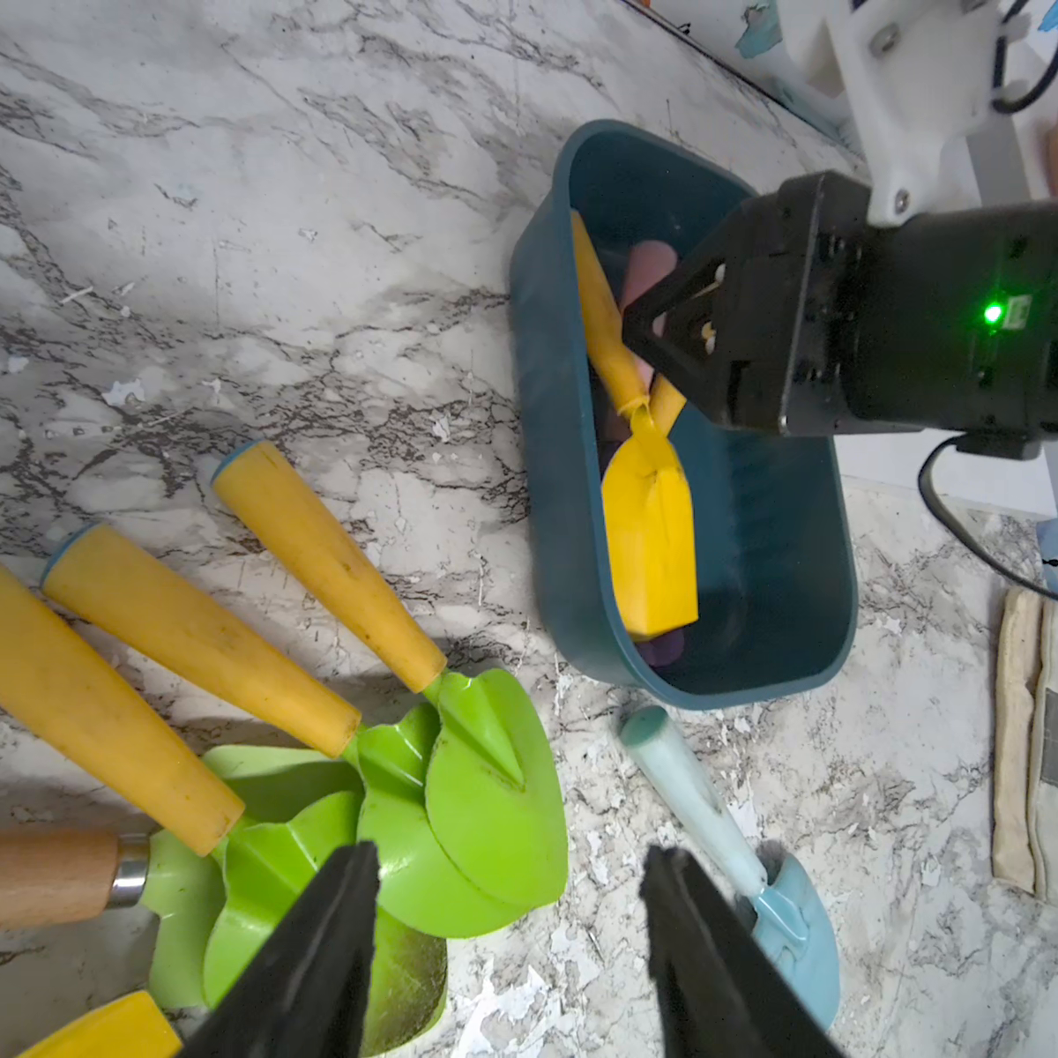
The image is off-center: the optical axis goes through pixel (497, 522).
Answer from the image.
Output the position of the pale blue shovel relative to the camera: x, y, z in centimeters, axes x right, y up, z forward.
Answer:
[14.7, -18.9, 30.6]
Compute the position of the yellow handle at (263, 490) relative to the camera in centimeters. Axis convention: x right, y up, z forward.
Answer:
[-8.3, 1.5, 20.1]
